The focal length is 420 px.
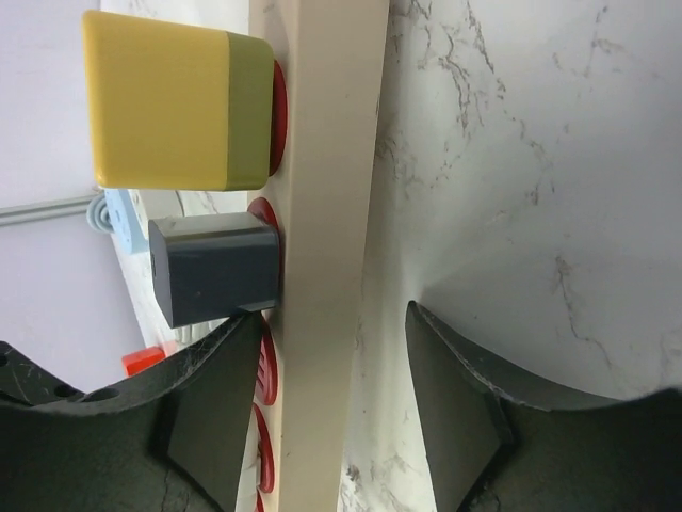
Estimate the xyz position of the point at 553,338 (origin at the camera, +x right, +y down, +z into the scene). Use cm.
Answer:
(5.8, 2.2, 11.1)

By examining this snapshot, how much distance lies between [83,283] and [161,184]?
913 mm

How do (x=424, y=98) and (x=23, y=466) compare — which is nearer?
(x=23, y=466)

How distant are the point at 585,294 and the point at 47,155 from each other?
82.2 centimetres

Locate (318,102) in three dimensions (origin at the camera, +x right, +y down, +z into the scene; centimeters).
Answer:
(-0.6, -4.2, 11.4)

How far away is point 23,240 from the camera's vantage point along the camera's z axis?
842mm

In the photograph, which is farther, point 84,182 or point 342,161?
point 84,182

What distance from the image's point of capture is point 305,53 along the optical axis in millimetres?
109

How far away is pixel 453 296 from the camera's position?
13.6 centimetres

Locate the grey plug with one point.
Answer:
(213, 267)

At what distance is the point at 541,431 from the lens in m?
0.051

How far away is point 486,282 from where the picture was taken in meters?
0.124

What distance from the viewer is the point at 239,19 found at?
0.676 feet

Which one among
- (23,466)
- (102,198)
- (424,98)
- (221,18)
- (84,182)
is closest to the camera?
(23,466)

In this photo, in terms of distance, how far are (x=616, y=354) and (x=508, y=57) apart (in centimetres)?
7.7

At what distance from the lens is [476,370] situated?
0.283 feet

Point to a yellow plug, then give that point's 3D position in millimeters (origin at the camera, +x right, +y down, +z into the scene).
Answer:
(177,101), at (-41, -39, 105)

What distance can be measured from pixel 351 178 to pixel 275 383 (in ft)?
0.240

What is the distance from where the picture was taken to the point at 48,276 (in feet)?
2.779
